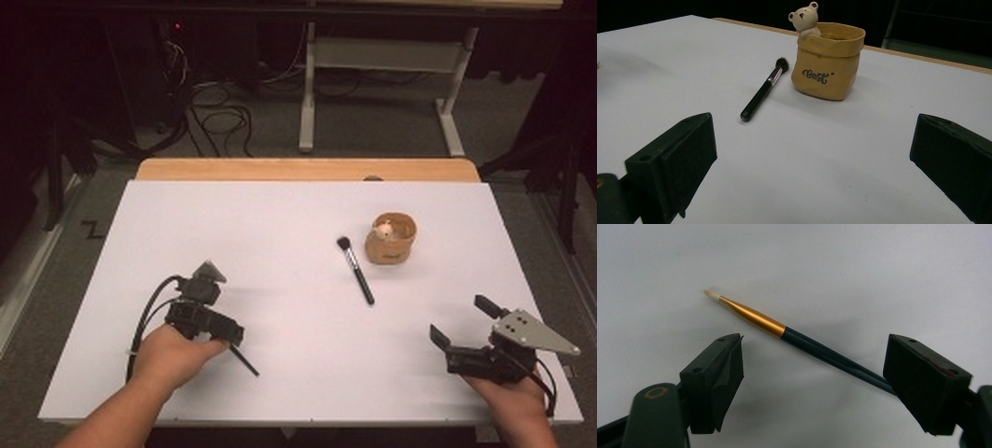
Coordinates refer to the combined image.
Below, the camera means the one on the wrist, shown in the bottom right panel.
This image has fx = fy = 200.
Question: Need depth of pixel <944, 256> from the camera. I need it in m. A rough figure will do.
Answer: about 0.12 m

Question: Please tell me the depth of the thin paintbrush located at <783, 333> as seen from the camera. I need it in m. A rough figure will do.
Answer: about 0.11 m

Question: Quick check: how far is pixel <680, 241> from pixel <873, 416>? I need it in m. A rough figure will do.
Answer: about 0.14 m

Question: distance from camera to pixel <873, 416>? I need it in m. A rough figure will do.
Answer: about 0.12 m

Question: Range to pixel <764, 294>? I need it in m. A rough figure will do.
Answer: about 0.11 m

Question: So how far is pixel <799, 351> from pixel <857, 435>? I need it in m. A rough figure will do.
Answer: about 0.06 m

